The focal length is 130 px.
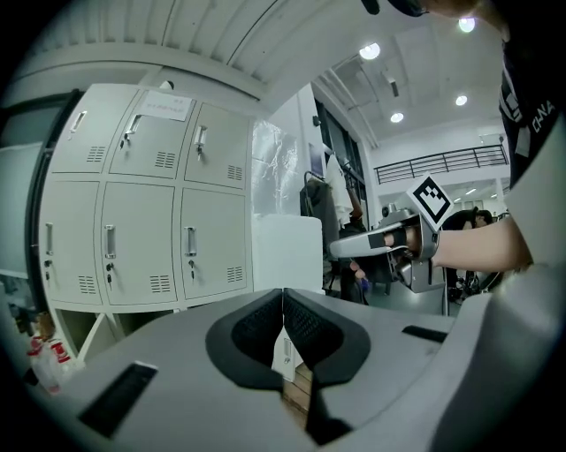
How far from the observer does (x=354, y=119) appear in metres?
3.891

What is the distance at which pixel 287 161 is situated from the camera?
0.934 m

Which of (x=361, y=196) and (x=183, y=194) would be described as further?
(x=361, y=196)

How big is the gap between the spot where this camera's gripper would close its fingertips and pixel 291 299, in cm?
1.7

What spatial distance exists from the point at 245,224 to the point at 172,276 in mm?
365

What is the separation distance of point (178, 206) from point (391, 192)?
6705 mm

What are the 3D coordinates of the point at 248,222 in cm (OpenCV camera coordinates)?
(-15.9, -0.5, 61.4)

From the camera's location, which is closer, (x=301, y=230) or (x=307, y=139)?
(x=301, y=230)

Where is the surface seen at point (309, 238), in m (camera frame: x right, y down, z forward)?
(0.168, 0.093, 0.824)

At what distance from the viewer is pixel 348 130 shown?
13.793ft

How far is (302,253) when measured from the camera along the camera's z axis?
0.771m

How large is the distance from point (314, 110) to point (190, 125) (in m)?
2.628

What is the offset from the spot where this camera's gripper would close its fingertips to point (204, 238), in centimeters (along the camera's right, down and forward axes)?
(-31.5, 0.5, 37.1)

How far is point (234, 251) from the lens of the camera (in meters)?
0.559

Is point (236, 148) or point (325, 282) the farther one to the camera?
point (325, 282)

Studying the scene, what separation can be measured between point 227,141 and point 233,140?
0.114 feet

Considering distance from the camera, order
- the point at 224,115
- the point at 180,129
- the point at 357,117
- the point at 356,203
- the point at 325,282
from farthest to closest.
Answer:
the point at 357,117
the point at 325,282
the point at 356,203
the point at 224,115
the point at 180,129

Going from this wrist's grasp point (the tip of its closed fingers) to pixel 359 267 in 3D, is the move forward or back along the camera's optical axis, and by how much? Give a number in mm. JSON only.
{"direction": "forward", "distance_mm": 85}

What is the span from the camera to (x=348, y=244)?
16.7 cm

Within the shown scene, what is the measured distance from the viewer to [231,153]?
56.9 centimetres

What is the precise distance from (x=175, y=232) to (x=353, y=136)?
6321mm

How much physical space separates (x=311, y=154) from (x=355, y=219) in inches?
46.18

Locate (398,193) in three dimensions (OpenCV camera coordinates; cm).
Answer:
(486.4, -128.0, 456.4)

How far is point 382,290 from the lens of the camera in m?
1.645

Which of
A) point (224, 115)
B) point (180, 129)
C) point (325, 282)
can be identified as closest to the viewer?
point (180, 129)

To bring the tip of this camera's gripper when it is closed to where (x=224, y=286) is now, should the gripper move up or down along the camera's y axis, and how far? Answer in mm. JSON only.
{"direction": "down", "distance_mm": 214}

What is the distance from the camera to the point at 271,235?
2.076 feet
